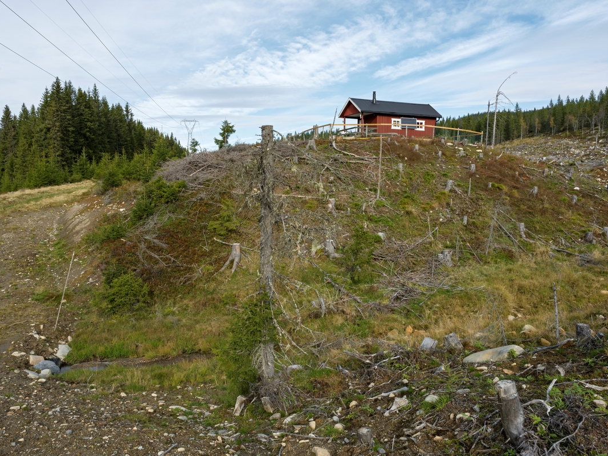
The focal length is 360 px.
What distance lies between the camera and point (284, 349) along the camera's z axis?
358 inches

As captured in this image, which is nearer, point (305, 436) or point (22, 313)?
point (305, 436)

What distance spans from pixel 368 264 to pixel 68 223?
19154 mm

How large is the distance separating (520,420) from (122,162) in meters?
36.8

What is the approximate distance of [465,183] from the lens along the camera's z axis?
24.0 m

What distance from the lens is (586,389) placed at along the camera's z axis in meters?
5.05

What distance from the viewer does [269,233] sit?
7.82 meters

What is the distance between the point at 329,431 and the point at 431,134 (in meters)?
33.4

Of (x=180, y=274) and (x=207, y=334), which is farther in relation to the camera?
(x=180, y=274)

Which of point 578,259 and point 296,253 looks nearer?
point 296,253

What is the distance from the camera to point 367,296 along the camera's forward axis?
13377 millimetres

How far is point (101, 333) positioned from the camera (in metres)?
12.6

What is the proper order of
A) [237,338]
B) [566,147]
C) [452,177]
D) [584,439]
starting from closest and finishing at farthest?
[584,439] < [237,338] < [452,177] < [566,147]

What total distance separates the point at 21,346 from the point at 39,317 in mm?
2521

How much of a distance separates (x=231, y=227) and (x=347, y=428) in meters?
12.7

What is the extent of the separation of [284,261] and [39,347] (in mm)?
9129

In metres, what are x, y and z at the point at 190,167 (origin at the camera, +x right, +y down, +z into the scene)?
(-7.09, -3.79, 22.23)

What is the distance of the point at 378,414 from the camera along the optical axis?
624cm

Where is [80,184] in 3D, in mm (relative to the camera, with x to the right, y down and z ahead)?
(-23806, -4632, 37700)

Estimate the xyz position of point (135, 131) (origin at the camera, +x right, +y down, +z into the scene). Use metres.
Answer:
(-34.06, -19.50, 71.69)

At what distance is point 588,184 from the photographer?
27.2 m

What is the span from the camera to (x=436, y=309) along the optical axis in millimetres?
12260

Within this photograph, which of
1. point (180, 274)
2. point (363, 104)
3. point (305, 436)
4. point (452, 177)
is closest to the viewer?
point (305, 436)
